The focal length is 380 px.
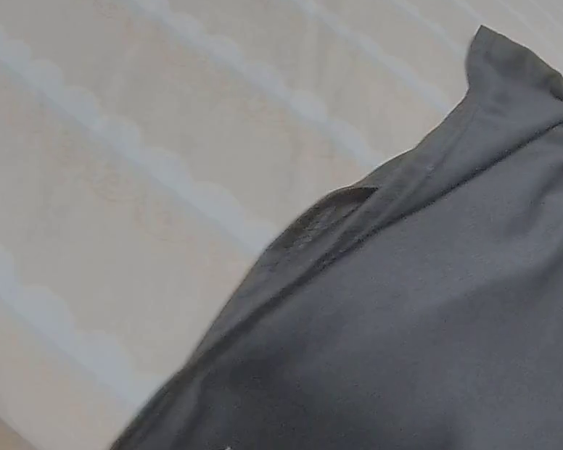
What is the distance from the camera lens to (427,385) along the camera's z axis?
14.1 cm

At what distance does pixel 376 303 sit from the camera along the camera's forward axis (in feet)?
0.503

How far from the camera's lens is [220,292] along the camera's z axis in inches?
6.00

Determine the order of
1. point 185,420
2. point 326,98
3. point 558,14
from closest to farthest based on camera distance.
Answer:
point 185,420 → point 326,98 → point 558,14

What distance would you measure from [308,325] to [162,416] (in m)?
0.064

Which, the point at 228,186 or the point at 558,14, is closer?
the point at 228,186

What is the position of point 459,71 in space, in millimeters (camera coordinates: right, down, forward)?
(124, -118, 250)

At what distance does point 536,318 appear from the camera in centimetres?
16.6

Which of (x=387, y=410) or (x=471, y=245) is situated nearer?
(x=387, y=410)

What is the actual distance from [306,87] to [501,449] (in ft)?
0.700

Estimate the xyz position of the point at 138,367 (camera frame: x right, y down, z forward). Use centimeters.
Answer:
(-5.5, 5.0, 13.5)

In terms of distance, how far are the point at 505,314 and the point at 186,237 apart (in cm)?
15.6

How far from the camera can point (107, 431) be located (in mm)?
126

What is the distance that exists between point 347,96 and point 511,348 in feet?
0.542

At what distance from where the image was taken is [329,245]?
159 mm

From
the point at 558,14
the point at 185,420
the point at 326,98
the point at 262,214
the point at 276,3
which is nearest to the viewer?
the point at 185,420

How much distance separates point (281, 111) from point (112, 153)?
3.28 inches

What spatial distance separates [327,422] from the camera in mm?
130

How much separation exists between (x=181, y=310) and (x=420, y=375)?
101mm

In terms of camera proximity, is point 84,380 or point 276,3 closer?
point 84,380

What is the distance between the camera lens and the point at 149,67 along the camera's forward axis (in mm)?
193

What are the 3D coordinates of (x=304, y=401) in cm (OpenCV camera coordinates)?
(0.6, 6.5, 13.2)

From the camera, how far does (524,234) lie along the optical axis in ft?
0.620
